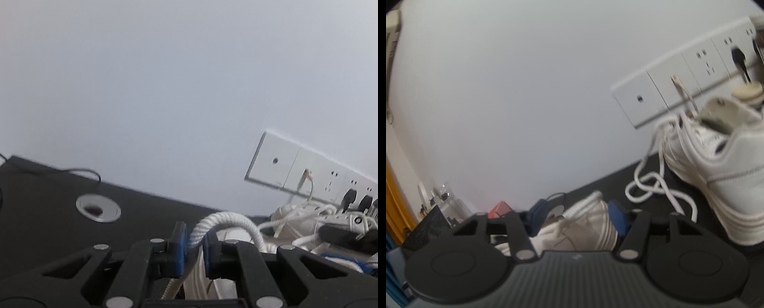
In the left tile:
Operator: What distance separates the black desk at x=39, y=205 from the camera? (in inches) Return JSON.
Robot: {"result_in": 10.8}
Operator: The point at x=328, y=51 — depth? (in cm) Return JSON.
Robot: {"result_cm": 45.5}
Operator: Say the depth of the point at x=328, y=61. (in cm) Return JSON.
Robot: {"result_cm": 46.2}
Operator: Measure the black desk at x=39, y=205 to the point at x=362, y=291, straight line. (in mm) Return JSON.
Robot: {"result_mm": 325}
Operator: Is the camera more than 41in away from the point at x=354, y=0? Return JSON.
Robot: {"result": false}
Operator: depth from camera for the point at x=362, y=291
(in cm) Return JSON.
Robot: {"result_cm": 5.4}
